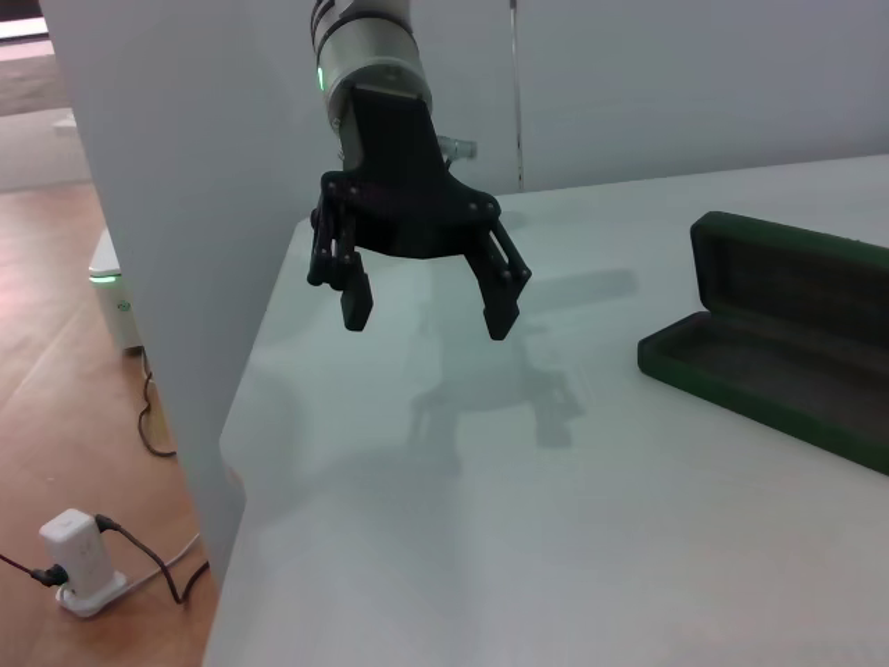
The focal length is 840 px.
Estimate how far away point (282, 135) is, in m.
0.74
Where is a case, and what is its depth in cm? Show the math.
Location: (788, 350)
Edge pixels: (758, 420), (834, 236)
Size in the image = √((834 − 758)² + (420 − 236)²) = 199 px
True size ≈ 10.5 cm
Depth = focal length × true size / size in the image = 840 × 10.5 / 199 = 44.3 cm
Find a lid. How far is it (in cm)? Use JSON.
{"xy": [760, 270], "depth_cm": 47.9}
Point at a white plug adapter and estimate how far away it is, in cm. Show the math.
Location: (72, 538)
Edge pixels: (53, 518), (101, 608)
Size in the image = √((101 − 53)² + (608 − 518)²) = 102 px
True size ≈ 16.4 cm
Depth = focal length × true size / size in the image = 840 × 16.4 / 102 = 135.1 cm
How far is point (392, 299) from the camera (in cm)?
59.2
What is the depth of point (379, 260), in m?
0.65
